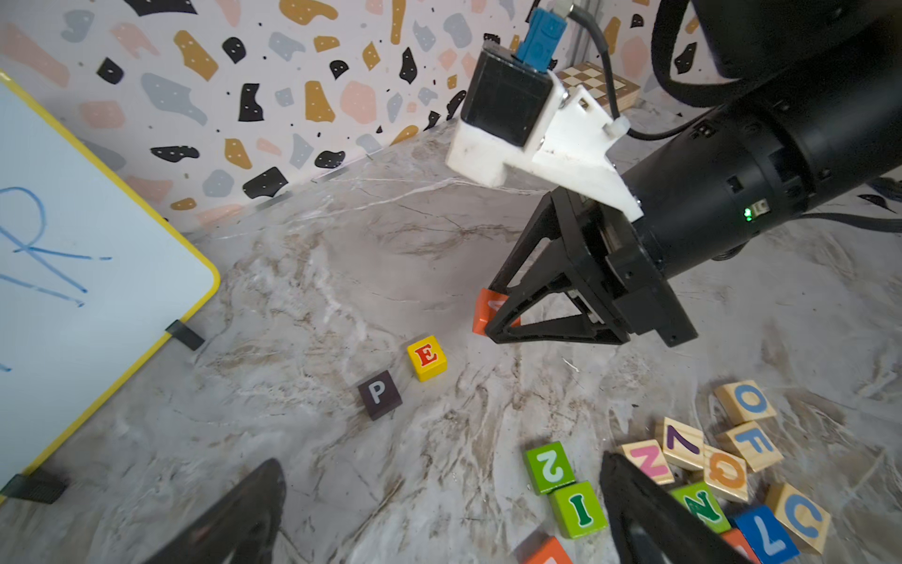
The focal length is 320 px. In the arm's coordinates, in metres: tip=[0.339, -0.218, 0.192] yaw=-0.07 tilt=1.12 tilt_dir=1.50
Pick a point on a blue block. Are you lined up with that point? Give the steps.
Blue block: at (768, 539)
Spot straight below the gripper: (448, 520)
Gap right in the picture ≈ 0.223 m
Gap up in the picture ≈ -0.012 m
Picture right, in the arm's axes = (cos(yaw), sin(yaw)) = (cos(-0.07), sin(-0.07)) = (0.998, -0.070)
Picture up, in the arm's axes = (-sin(yaw), cos(yaw)) = (0.070, 0.998)
Move = gap right × picture right + gap up × picture up = 0.223 × (0.998, -0.070) + (-0.012) × (0.070, 0.998) = (0.222, -0.028) m
Target = tip + move = (0.339, -0.218) + (0.222, -0.028) = (0.561, -0.246) m
Length of the move = √(0.222² + (-0.028)²) = 0.224 m
Lined up (within 0.02 m)? 0.224 ≥ 0.02, so no
